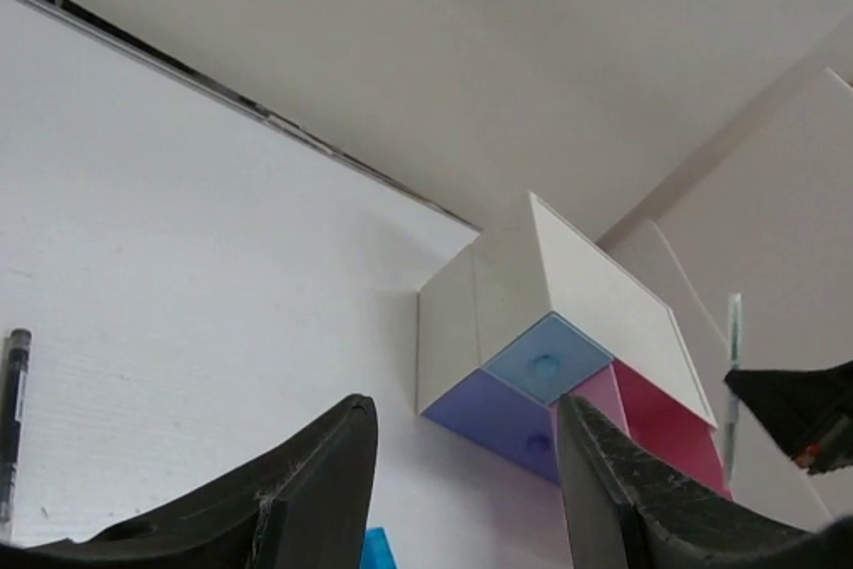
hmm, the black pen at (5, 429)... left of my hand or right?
left
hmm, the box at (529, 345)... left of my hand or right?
right
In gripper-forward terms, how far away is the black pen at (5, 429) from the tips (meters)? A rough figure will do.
0.08 meters
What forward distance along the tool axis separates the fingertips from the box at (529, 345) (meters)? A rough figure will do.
0.23 meters
